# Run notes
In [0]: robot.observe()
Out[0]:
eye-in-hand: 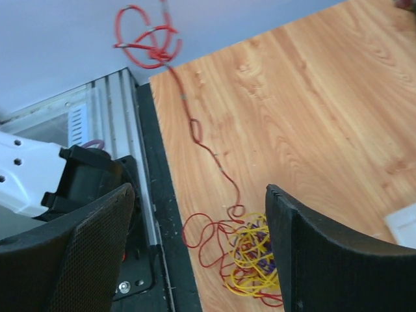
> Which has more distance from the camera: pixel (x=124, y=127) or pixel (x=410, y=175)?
Pixel (x=124, y=127).
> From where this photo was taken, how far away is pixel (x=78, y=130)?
About 50.8 cm.
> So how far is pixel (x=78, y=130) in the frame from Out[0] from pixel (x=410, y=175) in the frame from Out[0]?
About 51.7 cm.
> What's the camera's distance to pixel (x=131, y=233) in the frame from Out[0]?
About 37.8 cm.
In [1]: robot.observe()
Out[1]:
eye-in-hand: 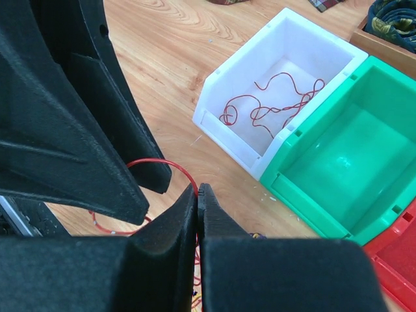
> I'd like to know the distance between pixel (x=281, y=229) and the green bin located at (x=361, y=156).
About 13.5 cm.
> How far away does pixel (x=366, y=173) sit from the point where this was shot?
About 33.4 cm.
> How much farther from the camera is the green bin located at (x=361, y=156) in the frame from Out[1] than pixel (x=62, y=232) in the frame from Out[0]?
26.0 cm.
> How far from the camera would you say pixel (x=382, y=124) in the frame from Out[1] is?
About 35.0 cm.
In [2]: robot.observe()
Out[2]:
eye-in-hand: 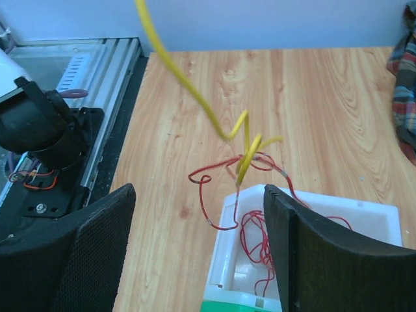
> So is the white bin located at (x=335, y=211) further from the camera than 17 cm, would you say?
Yep.
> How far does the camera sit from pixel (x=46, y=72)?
About 57.4 cm.
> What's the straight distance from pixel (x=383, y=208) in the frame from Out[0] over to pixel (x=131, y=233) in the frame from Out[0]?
About 31.8 cm.
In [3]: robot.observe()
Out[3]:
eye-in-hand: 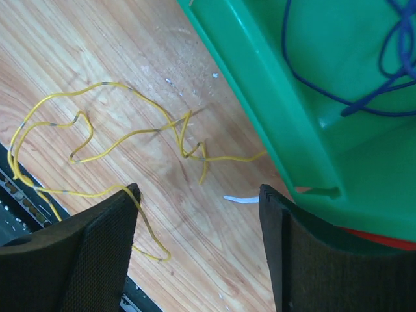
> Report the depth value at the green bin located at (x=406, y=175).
About 9.8 cm.
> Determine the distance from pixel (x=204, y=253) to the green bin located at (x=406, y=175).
About 12.6 cm.
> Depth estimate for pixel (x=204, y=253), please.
About 18.3 cm.
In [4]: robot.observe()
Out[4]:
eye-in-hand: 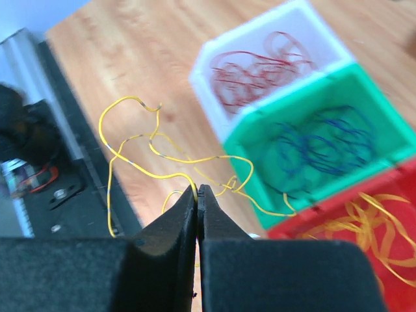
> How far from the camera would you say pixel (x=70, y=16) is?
About 57.0 cm.
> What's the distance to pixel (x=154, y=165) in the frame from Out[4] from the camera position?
About 41.7 cm.
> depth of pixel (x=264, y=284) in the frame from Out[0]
About 31.6 cm.
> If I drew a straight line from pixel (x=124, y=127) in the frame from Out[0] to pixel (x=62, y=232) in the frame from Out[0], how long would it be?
About 42.3 cm.
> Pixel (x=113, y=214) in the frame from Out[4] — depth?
About 41.2 cm.
